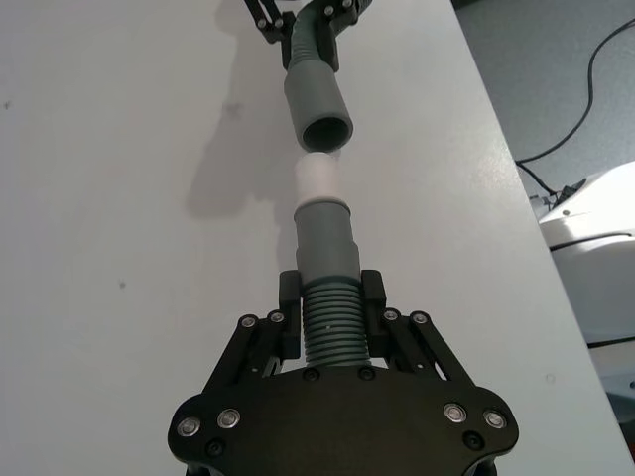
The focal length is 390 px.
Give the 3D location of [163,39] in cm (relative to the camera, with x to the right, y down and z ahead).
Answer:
(-14.6, -19.1, 36.9)

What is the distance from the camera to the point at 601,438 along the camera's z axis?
0.696 feet

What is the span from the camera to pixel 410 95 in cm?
30.2

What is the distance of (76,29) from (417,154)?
371 mm

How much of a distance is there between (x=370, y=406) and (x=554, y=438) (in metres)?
0.171

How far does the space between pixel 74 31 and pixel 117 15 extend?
0.162 ft

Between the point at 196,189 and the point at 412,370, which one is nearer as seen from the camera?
the point at 412,370

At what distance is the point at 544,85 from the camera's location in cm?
102.3

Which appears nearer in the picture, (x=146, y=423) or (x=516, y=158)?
(x=146, y=423)

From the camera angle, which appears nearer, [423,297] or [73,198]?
[423,297]

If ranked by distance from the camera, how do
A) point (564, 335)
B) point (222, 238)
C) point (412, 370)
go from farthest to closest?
point (222, 238)
point (564, 335)
point (412, 370)

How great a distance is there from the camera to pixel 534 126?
100.5 cm

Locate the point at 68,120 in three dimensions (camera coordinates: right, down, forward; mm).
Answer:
(-237, -114, 370)

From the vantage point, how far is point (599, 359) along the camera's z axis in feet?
1.589

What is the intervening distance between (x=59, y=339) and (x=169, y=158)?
0.565 ft

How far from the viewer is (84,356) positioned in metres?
0.300

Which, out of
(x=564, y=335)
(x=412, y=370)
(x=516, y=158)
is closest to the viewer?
(x=412, y=370)

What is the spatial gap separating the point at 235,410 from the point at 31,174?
369 millimetres

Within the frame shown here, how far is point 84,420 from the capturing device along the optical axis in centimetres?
28.1

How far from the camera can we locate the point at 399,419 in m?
0.105

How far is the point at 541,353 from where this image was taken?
234 mm

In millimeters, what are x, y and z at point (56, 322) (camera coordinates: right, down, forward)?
(-212, 68, 315)

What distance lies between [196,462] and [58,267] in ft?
0.993
